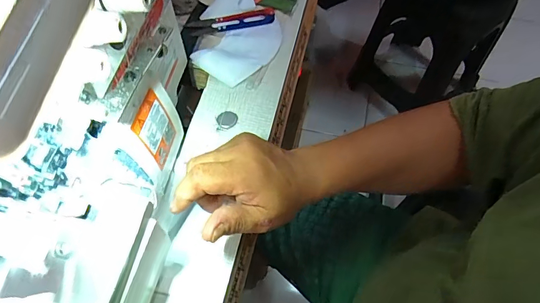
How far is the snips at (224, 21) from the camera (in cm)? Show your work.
Edges: (185, 31), (275, 14)
Actual size ≈ 11.9 cm
Size in the image = sqrt((275 - 185)^2 + (31 - 14)^2) = 92 px
Focal length ≈ 370 px
Depth = focal length * actual size / size in the image = 370 * 11.9 / 92 = 47.9 cm
